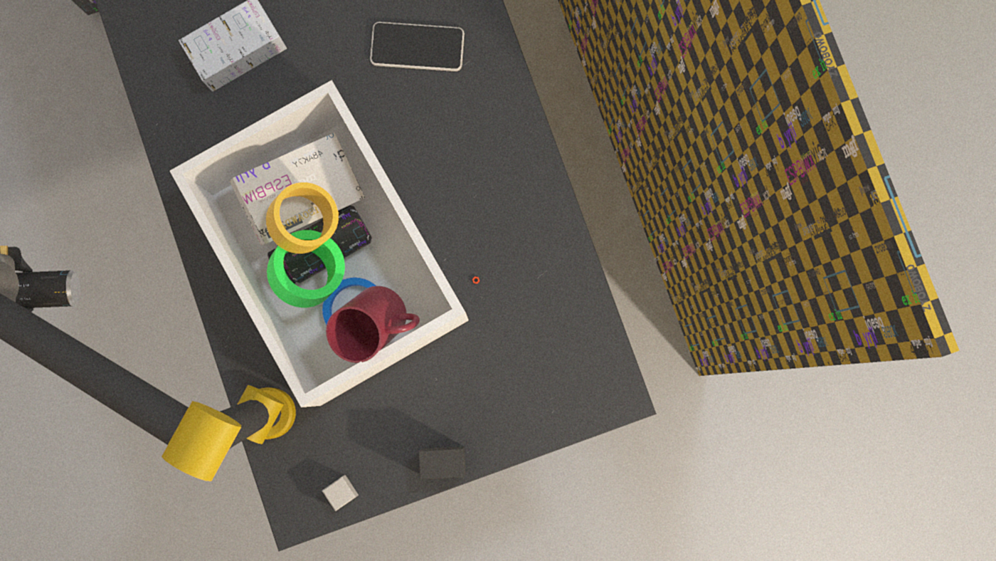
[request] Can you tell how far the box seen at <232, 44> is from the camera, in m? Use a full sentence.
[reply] The box seen at <232, 44> appears at a camera distance of 1.68 meters.
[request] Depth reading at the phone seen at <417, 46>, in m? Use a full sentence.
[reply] Seen from the camera, the phone seen at <417, 46> lies at a depth of 1.74 meters.
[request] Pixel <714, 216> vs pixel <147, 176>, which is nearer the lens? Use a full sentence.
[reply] Between pixel <714, 216> and pixel <147, 176>, the one more in the foreground is pixel <714, 216>.
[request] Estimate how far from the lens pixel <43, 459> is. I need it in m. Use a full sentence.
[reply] Relative to the camera, pixel <43, 459> sits at a depth of 2.55 meters.
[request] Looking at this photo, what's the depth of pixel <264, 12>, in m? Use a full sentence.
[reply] Pixel <264, 12> sits 1.69 meters from the camera.
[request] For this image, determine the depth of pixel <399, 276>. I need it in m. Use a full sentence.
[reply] Pixel <399, 276> sits 1.71 meters from the camera.
